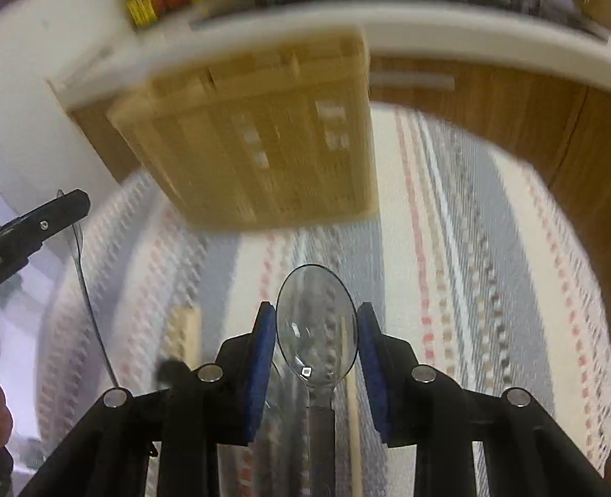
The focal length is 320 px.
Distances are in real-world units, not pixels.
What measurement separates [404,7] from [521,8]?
0.775 ft

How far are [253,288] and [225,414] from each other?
19.6 cm

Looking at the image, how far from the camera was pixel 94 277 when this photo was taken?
1.016 feet

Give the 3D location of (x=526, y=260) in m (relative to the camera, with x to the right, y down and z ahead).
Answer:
(0.183, 0.011, 0.221)

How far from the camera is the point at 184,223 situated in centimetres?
32.1

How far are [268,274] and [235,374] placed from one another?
0.612ft

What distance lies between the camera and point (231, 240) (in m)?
0.295

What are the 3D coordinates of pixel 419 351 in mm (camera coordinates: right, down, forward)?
(80, 73, 208)

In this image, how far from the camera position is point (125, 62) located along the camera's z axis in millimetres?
414

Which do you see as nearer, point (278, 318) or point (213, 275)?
point (278, 318)

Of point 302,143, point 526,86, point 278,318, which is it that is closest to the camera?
point 278,318

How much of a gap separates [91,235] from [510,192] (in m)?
0.486

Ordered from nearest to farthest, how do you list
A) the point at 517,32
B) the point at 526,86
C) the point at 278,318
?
the point at 278,318 < the point at 517,32 < the point at 526,86

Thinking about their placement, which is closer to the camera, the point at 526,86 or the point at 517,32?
the point at 517,32

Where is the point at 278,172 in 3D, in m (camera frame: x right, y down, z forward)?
(-0.019, -0.054, 0.224)

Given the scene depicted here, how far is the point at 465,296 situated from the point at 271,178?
172 mm

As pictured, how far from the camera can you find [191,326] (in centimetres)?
25.5

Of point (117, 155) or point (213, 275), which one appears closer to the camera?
point (213, 275)

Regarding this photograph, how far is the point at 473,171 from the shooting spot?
27.7 cm

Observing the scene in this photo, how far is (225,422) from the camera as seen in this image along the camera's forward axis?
67 millimetres

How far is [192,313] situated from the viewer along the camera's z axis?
10.29 inches

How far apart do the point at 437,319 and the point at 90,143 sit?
0.805m

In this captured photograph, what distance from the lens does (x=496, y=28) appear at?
271 millimetres
